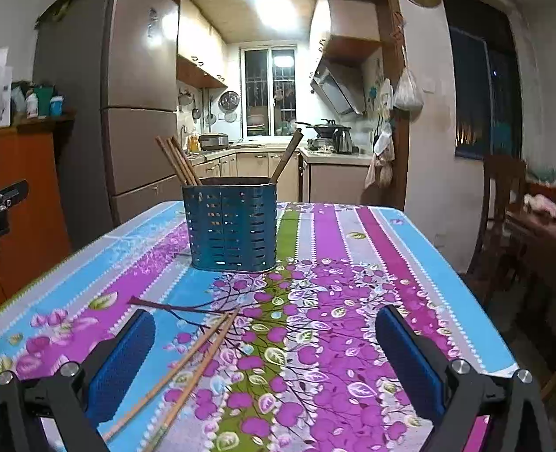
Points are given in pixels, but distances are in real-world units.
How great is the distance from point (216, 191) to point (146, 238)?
29.4cm

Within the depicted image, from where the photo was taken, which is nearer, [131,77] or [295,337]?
[295,337]

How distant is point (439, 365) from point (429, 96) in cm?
173.7

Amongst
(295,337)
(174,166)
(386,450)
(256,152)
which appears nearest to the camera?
(386,450)

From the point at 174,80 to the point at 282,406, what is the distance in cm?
154.0

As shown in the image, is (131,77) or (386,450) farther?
(131,77)

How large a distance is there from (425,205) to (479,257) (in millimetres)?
623

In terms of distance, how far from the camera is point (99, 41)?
709mm

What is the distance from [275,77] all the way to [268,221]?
3.643 m

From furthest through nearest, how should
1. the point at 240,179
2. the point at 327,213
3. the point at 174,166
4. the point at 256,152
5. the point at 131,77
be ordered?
1. the point at 256,152
2. the point at 131,77
3. the point at 327,213
4. the point at 240,179
5. the point at 174,166

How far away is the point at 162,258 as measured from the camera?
1.556 ft

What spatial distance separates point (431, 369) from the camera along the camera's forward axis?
66mm

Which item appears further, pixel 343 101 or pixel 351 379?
pixel 343 101

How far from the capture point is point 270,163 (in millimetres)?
3226

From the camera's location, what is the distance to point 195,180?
0.433 m

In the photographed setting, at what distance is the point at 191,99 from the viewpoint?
2.958 metres

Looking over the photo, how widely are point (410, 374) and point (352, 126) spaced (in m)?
2.911

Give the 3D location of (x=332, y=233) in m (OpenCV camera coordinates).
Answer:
(0.121, 0.015, 0.589)

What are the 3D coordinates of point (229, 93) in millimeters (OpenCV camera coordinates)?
(-653, -1834, 3350)

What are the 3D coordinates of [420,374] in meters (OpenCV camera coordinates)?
(0.047, 0.048, 0.069)

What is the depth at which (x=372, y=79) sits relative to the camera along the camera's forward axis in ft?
6.238

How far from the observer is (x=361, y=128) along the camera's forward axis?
2.339 metres

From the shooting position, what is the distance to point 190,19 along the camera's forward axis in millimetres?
1833
